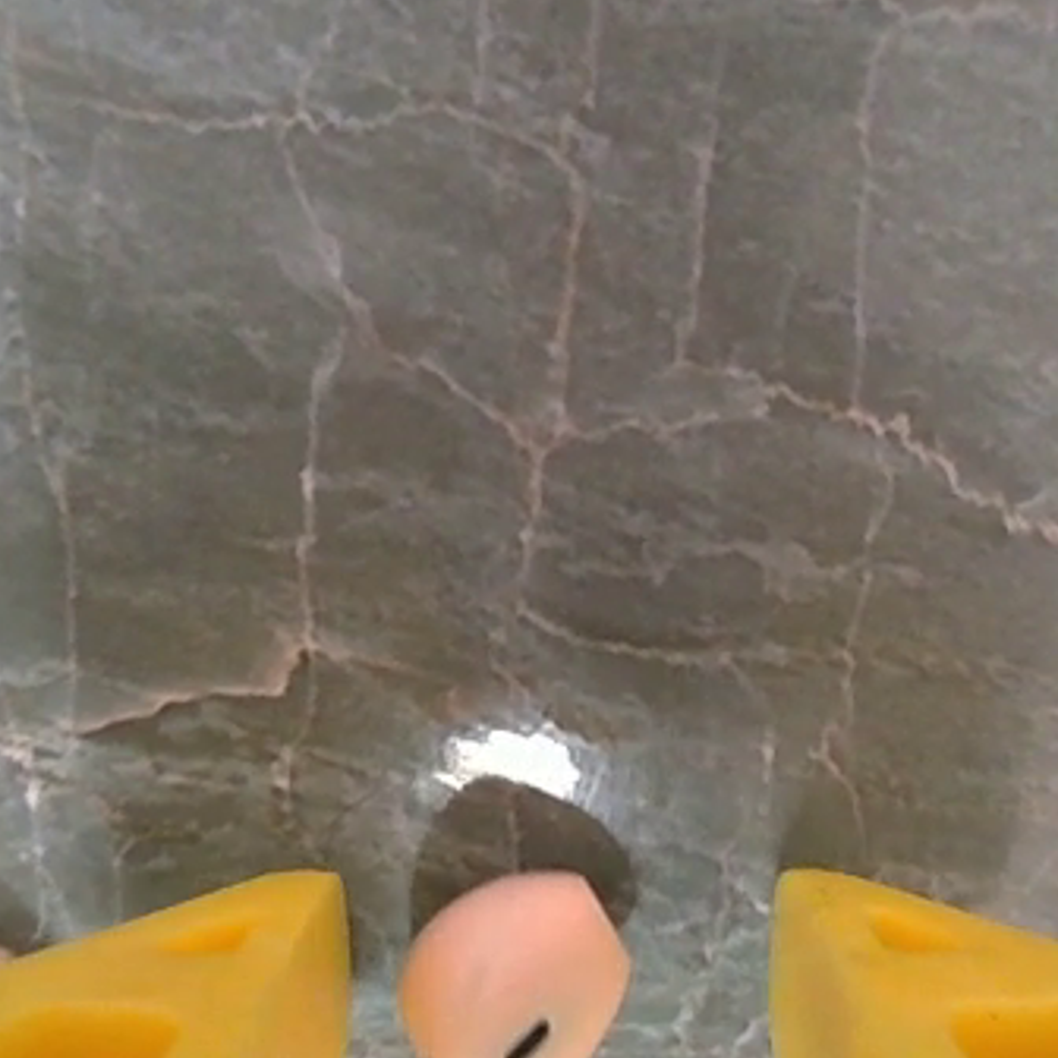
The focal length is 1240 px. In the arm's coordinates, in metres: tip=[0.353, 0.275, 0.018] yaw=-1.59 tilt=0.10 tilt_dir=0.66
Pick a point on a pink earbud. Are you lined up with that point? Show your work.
Pink earbud: pixel (517, 987)
Spot straight below the gripper: (559, 925)
Error right in the image ≈ -0.002 m
Error up in the image ≈ 0.002 m
Image right, in the arm's axes = (cos(yaw), sin(yaw)) = (cos(-1.59), sin(-1.59)) = (-0.019, -1.000)
Image up, in the arm's axes = (-sin(yaw), cos(yaw)) = (1.000, -0.019)
Move = error right × image right + error up × image up = -0.002 × (-0.019, -1.000) + 0.002 × (1.000, -0.019) = (0.002, 0.002) m
Goal = tip + move = (0.353, 0.275) + (0.002, 0.002) = (0.355, 0.277) m
Length of the move = √(0.002² + 0.002²) = 0.003 m
Lined up (within 0.02 m)? 0.003 < 0.02, so yes
